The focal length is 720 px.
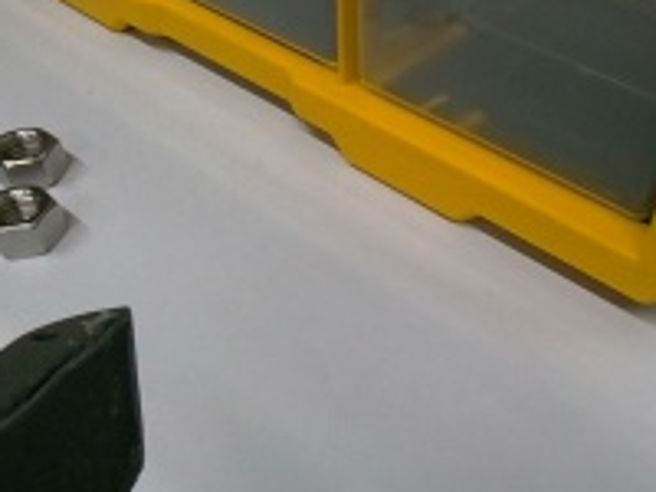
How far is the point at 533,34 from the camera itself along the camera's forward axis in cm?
19.1

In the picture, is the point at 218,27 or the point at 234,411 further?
the point at 218,27

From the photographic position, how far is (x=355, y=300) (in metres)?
0.214

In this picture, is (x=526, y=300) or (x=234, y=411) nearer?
(x=234, y=411)

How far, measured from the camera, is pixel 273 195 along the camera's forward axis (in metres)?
0.250

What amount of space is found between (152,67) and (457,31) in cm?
15.2

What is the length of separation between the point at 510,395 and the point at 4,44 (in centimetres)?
26.8

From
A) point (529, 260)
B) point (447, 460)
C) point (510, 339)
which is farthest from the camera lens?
point (529, 260)

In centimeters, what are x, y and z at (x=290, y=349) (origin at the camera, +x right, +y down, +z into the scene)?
(-1.0, 2.9, 20.2)

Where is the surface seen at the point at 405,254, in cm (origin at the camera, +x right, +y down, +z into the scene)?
(2.5, 0.3, 22.6)

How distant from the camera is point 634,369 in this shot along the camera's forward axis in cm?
18.9

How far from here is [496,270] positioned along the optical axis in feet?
0.721

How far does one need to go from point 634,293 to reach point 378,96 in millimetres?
109

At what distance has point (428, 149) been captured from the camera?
22.7 cm

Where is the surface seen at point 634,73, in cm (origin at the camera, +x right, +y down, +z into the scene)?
(7.8, -4.4, 17.4)

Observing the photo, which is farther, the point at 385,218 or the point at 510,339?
the point at 385,218

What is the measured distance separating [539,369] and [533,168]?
0.062 m

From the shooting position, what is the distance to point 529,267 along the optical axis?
8.65 inches

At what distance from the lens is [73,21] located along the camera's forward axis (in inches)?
13.63

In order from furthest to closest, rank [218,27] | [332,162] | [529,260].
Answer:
[218,27] > [332,162] > [529,260]

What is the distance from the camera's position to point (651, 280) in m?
0.187

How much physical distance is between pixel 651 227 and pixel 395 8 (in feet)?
0.339

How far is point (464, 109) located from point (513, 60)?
0.026 metres
